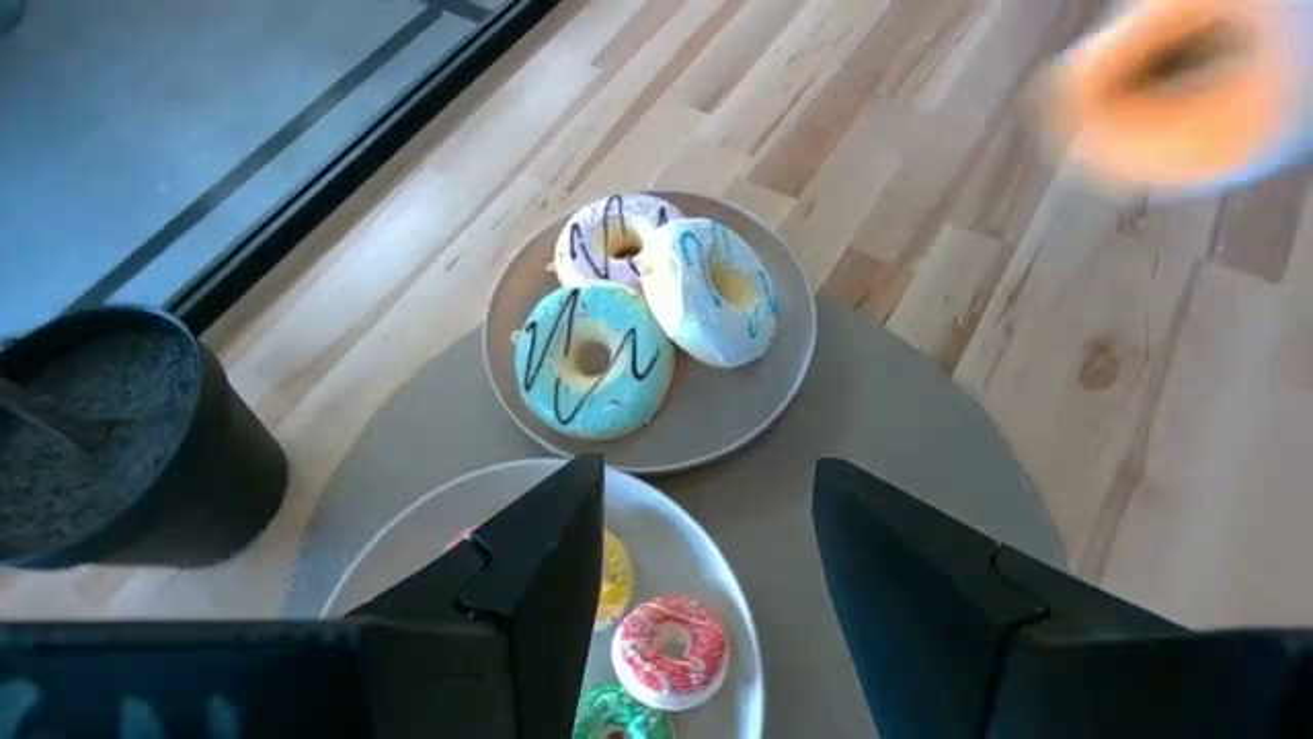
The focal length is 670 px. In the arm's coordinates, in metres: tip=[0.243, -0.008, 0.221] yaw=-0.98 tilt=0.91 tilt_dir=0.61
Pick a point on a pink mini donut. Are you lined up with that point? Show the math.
Pink mini donut: pixel (667, 645)
Where the gripper would land if it went straight down: (699, 669)
Gap right in the image: about -0.013 m
Gap up in the image: about 0.010 m
Image right, in the arm's axes = (cos(yaw), sin(yaw)) = (cos(-0.98), sin(-0.98)) = (0.557, -0.830)
Image up, in the arm's axes = (-sin(yaw), cos(yaw)) = (0.830, 0.557)
Move = gap right * image right + gap up * image up = -0.013 * (0.557, -0.830) + 0.010 * (0.830, 0.557) = (0.001, 0.016) m
New position = tip + move = (0.243, -0.008) + (0.001, 0.016) = (0.244, 0.008) m
Length of the move = sqrt(0.001^2 + 0.016^2) = 0.016 m
Lined up (within 0.02 m)? 0.016 < 0.02, so yes
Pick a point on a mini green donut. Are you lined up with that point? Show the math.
Mini green donut: pixel (608, 707)
Where the gripper would land if it went straight down: (699, 669)
Gap right in the image: about -0.039 m
Gap up in the image: about -0.013 m
Image right, in the arm's axes = (cos(yaw), sin(yaw)) = (cos(-0.98), sin(-0.98)) = (0.557, -0.830)
Image up, in the arm's axes = (-sin(yaw), cos(yaw)) = (0.830, 0.557)
Move = gap right * image right + gap up * image up = -0.039 * (0.557, -0.830) + (-0.013) * (0.830, 0.557) = (-0.033, 0.025) m
New position = tip + move = (0.243, -0.008) + (-0.033, 0.025) = (0.210, 0.017) m
Length of the move = sqrt((-0.033)^2 + 0.025^2) = 0.041 m
Lined up (within 0.02 m)? 0.041 >= 0.02, so no
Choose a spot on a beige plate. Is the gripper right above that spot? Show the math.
Beige plate: pixel (723, 407)
Where the gripper would land if it went straight down: (699, 669)
Gap right in the image: about 0.016 m
Gap up in the image: about 0.134 m
Image right, in the arm's axes = (cos(yaw), sin(yaw)) = (cos(-0.98), sin(-0.98)) = (0.557, -0.830)
Image up, in the arm's axes = (-sin(yaw), cos(yaw)) = (0.830, 0.557)
Move = gap right * image right + gap up * image up = 0.016 * (0.557, -0.830) + 0.134 * (0.830, 0.557) = (0.120, 0.061) m
New position = tip + move = (0.243, -0.008) + (0.120, 0.061) = (0.363, 0.053) m
Length of the move = sqrt(0.120^2 + 0.061^2) = 0.135 m
Lined up (within 0.02 m)? 0.135 >= 0.02, so no
